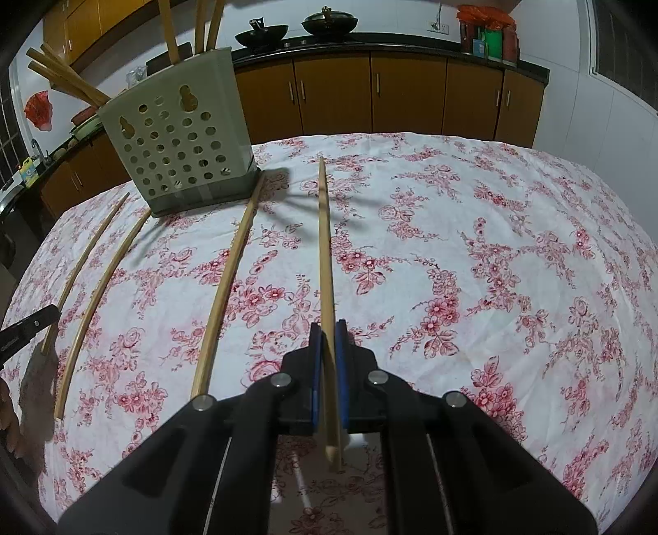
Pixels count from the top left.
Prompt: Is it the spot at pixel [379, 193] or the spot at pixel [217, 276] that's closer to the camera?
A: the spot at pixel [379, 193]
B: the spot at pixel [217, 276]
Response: B

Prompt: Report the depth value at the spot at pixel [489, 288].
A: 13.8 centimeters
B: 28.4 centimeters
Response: A

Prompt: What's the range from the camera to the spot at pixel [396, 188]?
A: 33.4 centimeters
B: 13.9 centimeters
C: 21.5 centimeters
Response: C

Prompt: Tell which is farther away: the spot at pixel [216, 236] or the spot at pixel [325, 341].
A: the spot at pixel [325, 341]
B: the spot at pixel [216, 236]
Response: B

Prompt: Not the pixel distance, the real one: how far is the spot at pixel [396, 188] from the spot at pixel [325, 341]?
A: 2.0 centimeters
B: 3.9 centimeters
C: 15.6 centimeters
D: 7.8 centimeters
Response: C

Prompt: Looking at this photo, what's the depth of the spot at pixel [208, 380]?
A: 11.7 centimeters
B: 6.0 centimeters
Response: A

